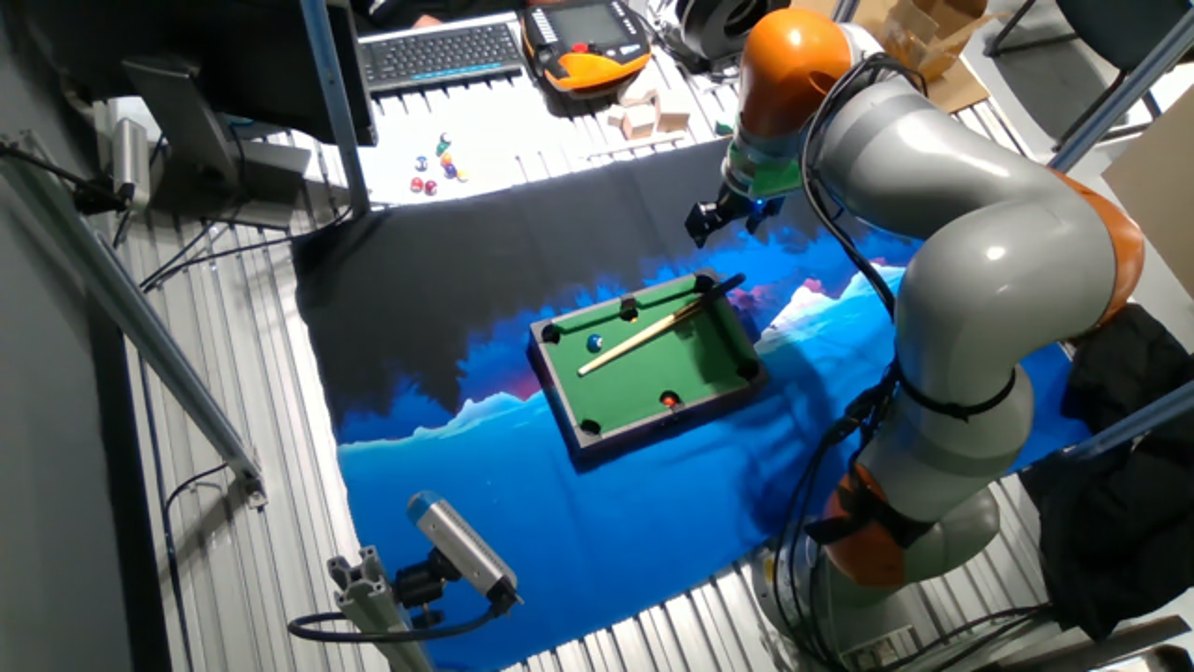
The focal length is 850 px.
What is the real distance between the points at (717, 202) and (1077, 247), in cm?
59.8
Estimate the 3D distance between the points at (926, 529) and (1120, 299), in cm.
31.5
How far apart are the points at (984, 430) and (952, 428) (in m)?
0.028
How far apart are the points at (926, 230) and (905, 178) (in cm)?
6.2
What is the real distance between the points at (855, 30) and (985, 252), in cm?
42.3
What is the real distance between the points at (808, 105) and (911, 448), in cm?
40.8
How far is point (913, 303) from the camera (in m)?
0.743
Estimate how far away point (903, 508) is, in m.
0.905
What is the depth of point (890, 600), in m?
0.990
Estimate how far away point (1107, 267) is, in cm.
70.6
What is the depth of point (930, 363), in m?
0.761
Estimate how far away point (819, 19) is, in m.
0.967
